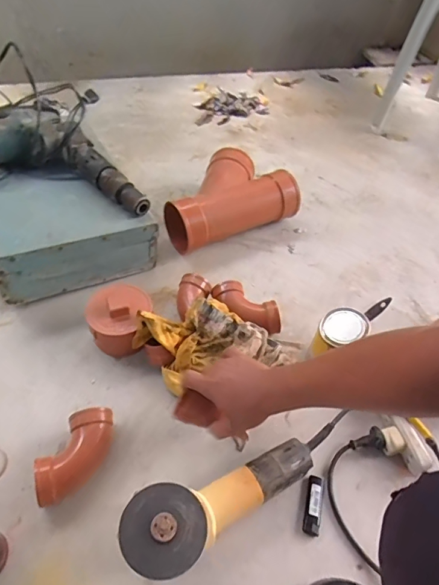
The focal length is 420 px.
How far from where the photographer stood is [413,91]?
1.542 m

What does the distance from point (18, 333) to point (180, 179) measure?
574 millimetres

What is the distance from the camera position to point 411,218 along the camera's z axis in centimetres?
107.0

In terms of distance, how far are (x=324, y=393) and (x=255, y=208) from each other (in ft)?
1.888

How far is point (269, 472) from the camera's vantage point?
575mm

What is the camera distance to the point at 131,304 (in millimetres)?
725

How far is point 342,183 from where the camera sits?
1.170 meters

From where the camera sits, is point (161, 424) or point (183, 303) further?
point (183, 303)

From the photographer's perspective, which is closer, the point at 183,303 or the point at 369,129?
the point at 183,303

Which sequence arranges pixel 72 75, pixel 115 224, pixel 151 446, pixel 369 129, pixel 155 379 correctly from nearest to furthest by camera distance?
1. pixel 151 446
2. pixel 155 379
3. pixel 115 224
4. pixel 369 129
5. pixel 72 75

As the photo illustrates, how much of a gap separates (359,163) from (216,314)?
0.789 m

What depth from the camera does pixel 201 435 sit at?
658 millimetres

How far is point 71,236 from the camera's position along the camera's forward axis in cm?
76.5

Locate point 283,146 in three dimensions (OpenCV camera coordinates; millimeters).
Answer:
(192, -441, 1278)

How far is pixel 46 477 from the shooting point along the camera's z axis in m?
0.554

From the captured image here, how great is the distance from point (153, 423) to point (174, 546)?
0.212 m

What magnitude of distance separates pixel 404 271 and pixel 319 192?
12.95 inches

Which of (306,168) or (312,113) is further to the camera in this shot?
(312,113)

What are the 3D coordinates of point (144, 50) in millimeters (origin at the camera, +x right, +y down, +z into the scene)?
(-307, -987, 1733)

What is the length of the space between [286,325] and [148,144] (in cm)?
70.1

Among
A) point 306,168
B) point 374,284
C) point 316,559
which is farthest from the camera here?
point 306,168

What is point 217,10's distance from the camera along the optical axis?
172.5 cm

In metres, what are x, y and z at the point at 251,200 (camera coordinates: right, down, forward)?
(0.071, -0.206, 0.951)
